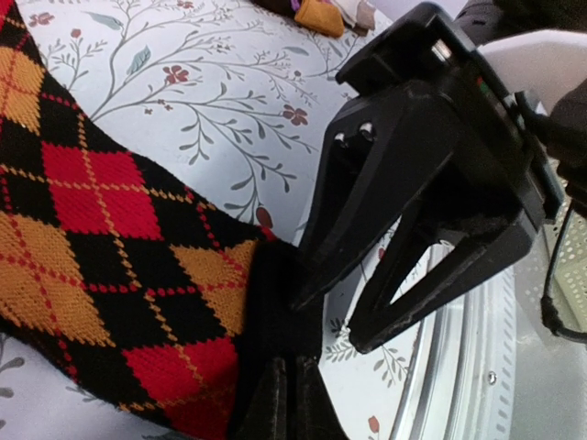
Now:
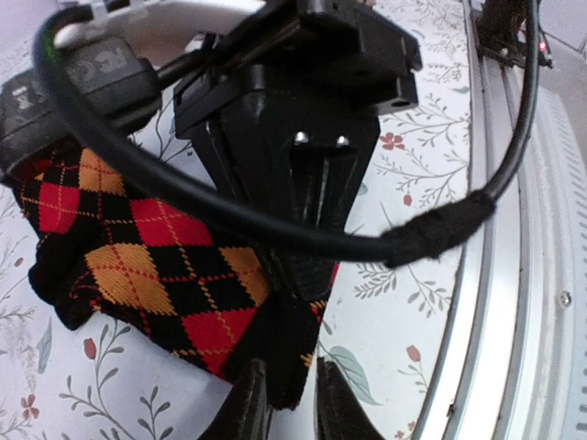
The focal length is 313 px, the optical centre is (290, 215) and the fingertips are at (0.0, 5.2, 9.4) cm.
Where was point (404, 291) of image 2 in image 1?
[372, 357]
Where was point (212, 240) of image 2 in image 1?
[162, 233]
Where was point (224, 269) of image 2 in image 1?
[180, 280]
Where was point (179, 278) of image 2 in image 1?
[115, 286]
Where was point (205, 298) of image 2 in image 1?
[158, 323]
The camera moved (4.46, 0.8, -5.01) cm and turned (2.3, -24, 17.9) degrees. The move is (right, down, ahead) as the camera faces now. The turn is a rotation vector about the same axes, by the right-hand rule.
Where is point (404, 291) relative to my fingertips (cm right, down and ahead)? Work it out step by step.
Same point in image 1: (372, 357)
Lens distortion: noticeable, but triangulation still works here
With the camera's turn undone = (372, 357) rotated by (-2.3, 24, -17.9) degrees = (603, 348)
Shift in x = 603 − 404 = 199 px
Pixels from centre = 603 − 290 = 313 px
Depth = (focal length × move right − pixels from centre × move ahead) / shift = (313 × 4.46 − 313 × (-5.01)) / 199 = (1395.98 − (-1568.13)) / 199 = 2964.11 / 199 = 14.9 cm
Right of the camera ≈ 5.8 cm
Down from the camera ≈ 3.8 cm
From the fingertips = (right, down, depth) − fingertips = (5.8, 3.8, 14.9) − (0.0, 5.2, 9.4) = (5.8, -1.4, 5.5) cm
Between the fingers? no
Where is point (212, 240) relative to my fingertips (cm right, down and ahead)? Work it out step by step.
Same point in image 1: (162, 233)
Lens distortion: small
With the camera's turn undone = (162, 233) rotated by (-2.3, 24, -17.9) degrees = (310, 260)
Shift in x = 310 − 212 = 98 px
Pixels from centre = 310 − 290 = 20 px
Depth = (focal length × move right − pixels from centre × move ahead) / shift = (313 × 4.46 − 20 × (-5.01)) / 98 = (1395.98 − (-100.2)) / 98 = 1496.18 / 98 = 15.3 cm
Right of the camera = (x − centre x) × depth / focal length = (212 − 290) × 15.3 / 313 = -3.8 cm
Down from the camera = (y − centre y) × depth / focal length = (240 − 215) × 15.3 / 313 = 1.2 cm
From the fingertips = (right, down, depth) − fingertips = (-3.8, 1.2, 15.3) − (0.0, 5.2, 9.4) = (-3.8, -4.0, 5.9) cm
Between the fingers? no
